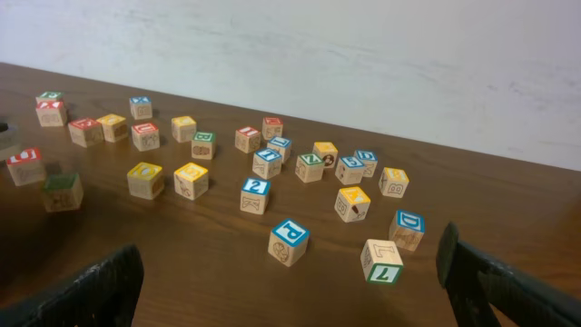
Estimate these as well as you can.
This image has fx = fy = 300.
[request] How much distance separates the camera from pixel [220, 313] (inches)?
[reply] Around 9.8 in.
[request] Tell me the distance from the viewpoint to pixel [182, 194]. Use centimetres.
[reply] About 36.6 cm from the camera.
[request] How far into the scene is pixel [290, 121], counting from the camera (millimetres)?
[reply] Its depth is about 604 mm.
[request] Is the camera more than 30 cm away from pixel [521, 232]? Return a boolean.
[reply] True
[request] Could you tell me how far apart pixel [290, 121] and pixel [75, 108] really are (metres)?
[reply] Roughly 0.393 m in a straight line.
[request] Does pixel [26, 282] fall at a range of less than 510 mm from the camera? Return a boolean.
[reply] True
